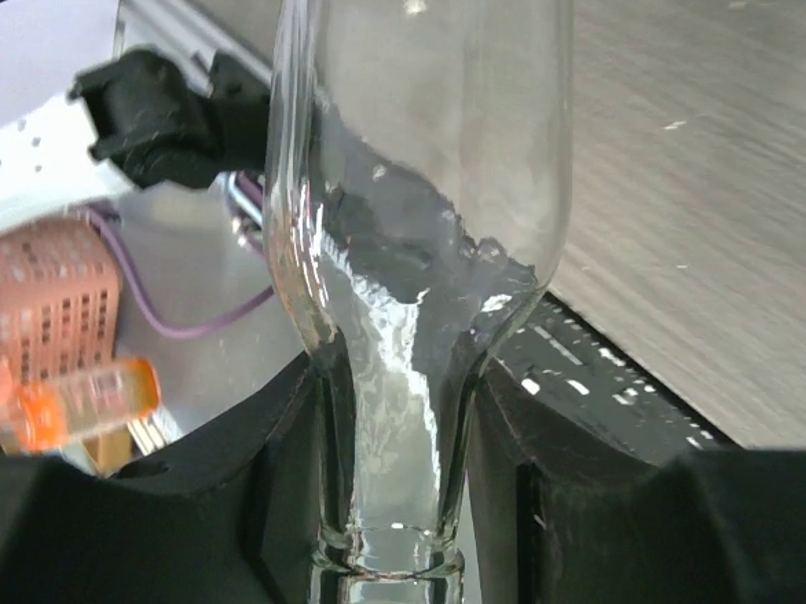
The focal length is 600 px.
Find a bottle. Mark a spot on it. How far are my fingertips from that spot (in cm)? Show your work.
Where the fingertips would meet: at (394, 353), depth ≈ 14.9 cm
Bottle: at (84, 403), depth ≈ 67.8 cm
Ahead = object depth - fingertip depth = 67.8 - 14.9 = 52.9 cm
Right of the fingertips ≈ -36.7 cm
Down from the fingertips ≈ 12.3 cm
Straight-line distance = sqrt(ahead^2 + right^2 + down^2) = sqrt(52.9^2 + (-36.7)^2 + 12.3^2) = 65.5 cm
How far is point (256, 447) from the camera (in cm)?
8.0
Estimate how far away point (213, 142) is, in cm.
43.0
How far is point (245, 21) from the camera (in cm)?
51.9
